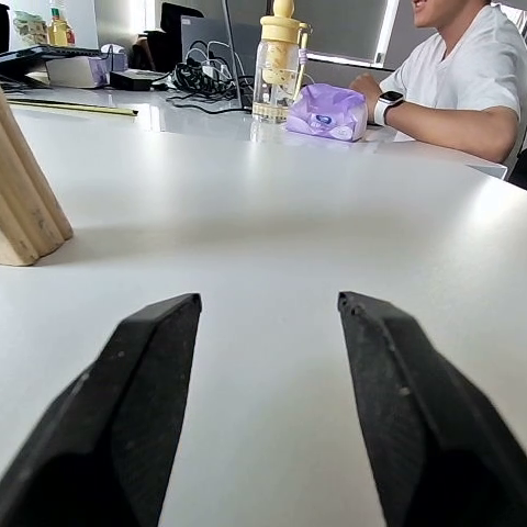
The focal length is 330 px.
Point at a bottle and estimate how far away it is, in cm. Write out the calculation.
Position in the image: (276, 56)
Edge pixels: (257, 59), (304, 63)
Size in the image = sqrt((304 - 257)**2 + (63 - 59)**2) = 47 px
Actual size ~ 9.3 cm
Depth = focal length * actual size / size in the image = 330 * 9.3 / 47 = 65.3 cm
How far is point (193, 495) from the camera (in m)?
0.095
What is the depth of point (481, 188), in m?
0.477
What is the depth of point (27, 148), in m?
0.181
